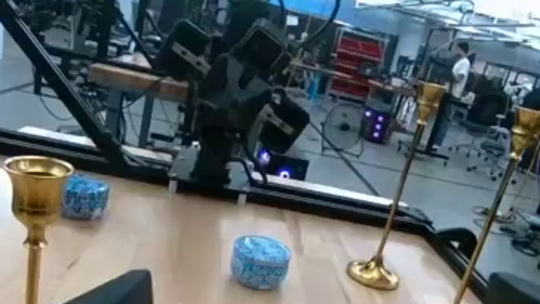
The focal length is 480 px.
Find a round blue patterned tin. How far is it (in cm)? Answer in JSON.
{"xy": [260, 252], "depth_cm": 49.8}
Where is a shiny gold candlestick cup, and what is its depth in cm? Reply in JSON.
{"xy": [39, 174], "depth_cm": 24.1}
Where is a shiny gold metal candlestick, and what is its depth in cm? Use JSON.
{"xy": [368, 272], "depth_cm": 59.2}
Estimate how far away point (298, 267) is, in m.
0.582
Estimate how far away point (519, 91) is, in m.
4.446
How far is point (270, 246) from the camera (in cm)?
51.7
